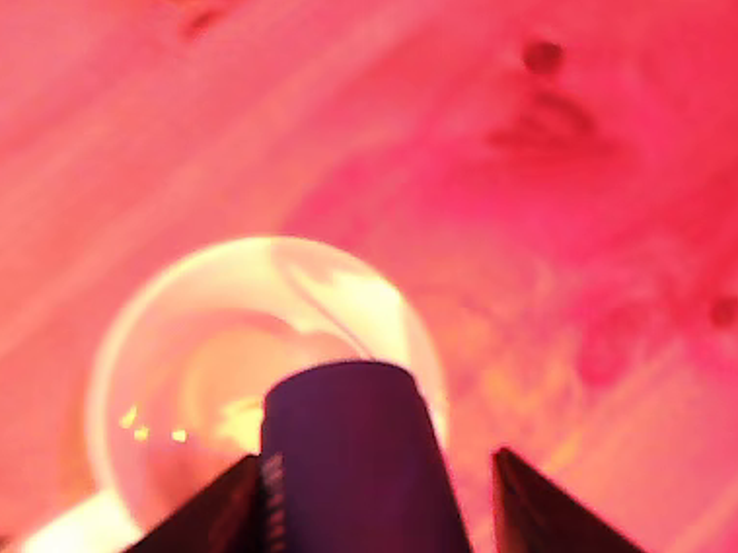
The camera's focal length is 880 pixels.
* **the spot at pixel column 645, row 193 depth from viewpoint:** 31 centimetres.
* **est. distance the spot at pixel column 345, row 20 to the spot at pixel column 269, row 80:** 4 centimetres.
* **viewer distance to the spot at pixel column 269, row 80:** 31 centimetres.
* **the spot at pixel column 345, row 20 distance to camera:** 31 centimetres.
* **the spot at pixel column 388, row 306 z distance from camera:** 21 centimetres.
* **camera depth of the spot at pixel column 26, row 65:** 30 centimetres.
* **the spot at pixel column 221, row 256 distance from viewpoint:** 21 centimetres.
